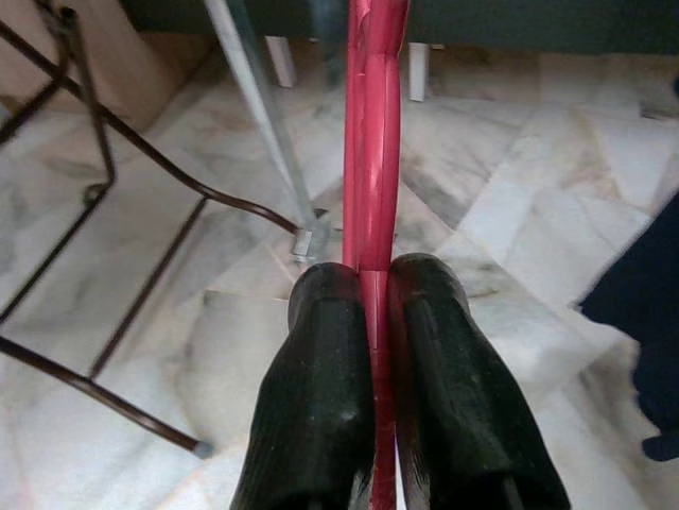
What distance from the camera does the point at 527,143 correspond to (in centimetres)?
100.0

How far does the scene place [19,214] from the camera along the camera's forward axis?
1.103m

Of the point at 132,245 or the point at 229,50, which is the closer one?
the point at 229,50

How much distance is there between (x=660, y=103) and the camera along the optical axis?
1005 millimetres

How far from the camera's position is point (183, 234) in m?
0.822

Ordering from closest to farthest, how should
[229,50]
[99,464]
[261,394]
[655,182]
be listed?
1. [261,394]
2. [229,50]
3. [99,464]
4. [655,182]

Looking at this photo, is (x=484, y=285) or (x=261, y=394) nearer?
(x=261, y=394)

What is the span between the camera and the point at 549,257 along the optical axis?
0.840 m

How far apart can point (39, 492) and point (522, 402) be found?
93.9cm

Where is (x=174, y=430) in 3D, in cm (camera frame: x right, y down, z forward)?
(-27.2, 28.1, 68.7)

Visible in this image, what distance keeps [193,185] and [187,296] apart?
231 mm

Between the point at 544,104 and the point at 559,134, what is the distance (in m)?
0.108

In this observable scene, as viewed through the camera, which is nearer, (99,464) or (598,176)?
(99,464)

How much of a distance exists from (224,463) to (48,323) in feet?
1.680

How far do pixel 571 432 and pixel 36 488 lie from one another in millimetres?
888

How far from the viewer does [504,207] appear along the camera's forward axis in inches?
35.99

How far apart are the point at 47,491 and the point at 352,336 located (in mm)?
916

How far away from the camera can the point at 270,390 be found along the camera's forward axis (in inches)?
2.48

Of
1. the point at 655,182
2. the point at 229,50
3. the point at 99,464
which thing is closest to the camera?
the point at 229,50

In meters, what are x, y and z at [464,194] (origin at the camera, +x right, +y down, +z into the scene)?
(0.266, -0.134, 0.945)

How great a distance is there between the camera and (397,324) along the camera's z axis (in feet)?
0.271

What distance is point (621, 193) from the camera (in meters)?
0.892

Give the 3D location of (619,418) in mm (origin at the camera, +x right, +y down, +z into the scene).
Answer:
(428, 251, 663)
